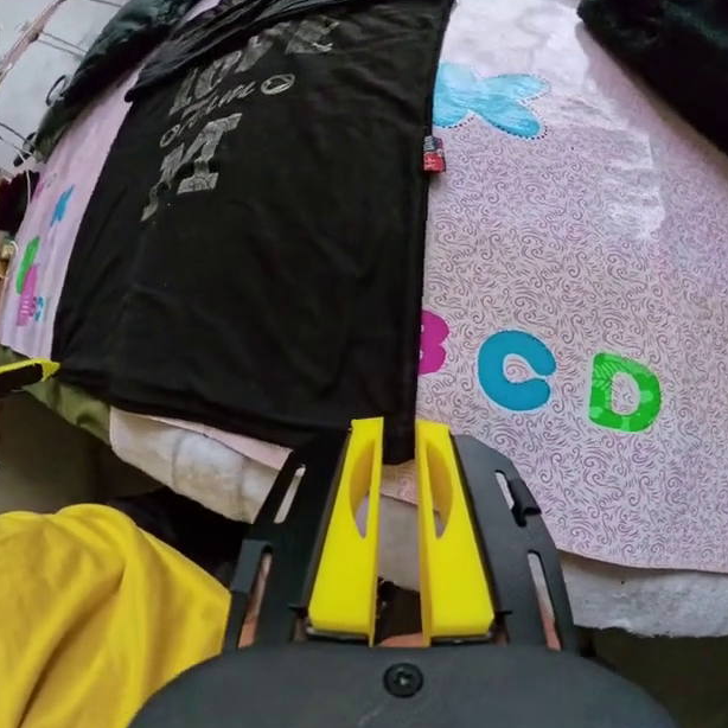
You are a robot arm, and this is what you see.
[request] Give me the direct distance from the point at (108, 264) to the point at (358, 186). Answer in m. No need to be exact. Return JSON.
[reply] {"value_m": 0.41}
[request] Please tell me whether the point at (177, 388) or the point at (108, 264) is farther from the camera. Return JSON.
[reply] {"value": "point at (108, 264)"}
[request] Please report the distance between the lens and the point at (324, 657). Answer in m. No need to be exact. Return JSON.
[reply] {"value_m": 0.04}
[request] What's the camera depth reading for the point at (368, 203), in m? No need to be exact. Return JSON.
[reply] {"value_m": 0.25}
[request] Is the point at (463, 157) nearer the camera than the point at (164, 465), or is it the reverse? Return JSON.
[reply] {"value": "point at (463, 157)"}
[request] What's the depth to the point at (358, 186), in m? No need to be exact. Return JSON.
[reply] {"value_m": 0.26}
